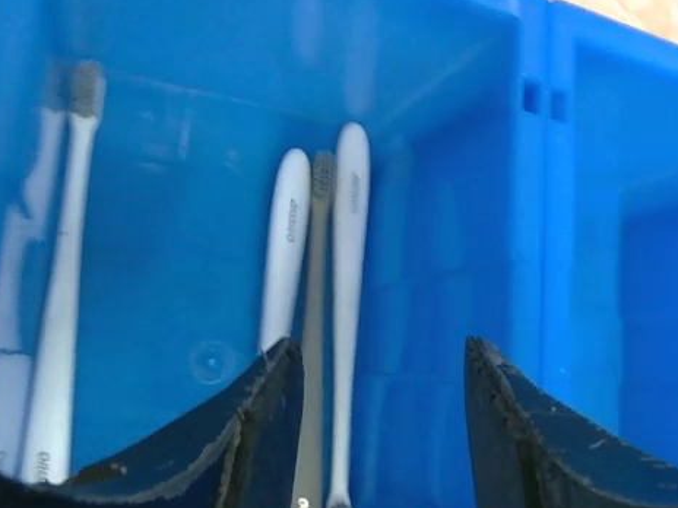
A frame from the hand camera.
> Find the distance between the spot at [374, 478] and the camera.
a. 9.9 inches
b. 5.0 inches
a. 9.9 inches
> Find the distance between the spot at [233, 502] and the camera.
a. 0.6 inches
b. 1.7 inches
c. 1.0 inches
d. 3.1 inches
d. 3.1 inches
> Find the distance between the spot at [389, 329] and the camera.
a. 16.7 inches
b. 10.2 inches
b. 10.2 inches
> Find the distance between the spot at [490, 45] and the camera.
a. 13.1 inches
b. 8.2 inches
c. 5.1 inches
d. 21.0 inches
b. 8.2 inches
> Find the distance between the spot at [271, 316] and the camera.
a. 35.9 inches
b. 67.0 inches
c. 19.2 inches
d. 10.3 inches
d. 10.3 inches
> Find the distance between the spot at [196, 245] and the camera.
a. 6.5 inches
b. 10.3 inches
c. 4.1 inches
b. 10.3 inches
